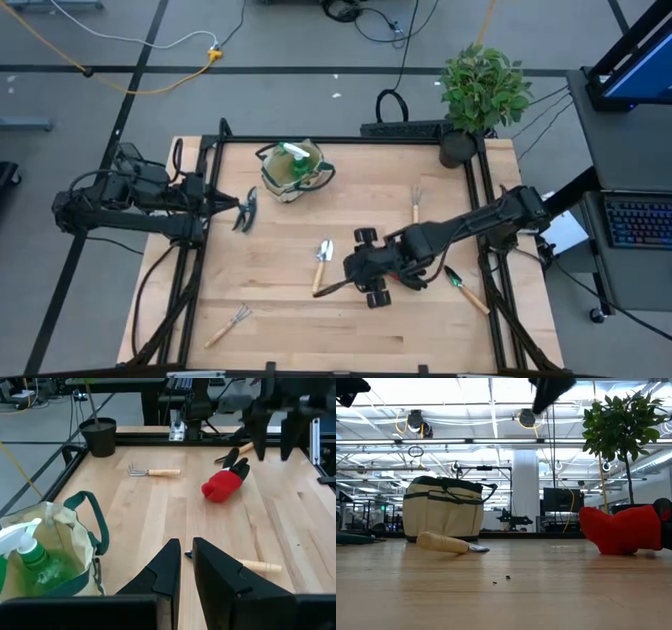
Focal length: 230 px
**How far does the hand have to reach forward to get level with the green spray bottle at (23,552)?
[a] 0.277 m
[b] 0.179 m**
b

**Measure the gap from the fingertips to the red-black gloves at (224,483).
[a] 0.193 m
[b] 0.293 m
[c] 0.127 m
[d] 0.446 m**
d

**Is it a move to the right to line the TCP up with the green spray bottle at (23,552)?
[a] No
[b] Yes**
a

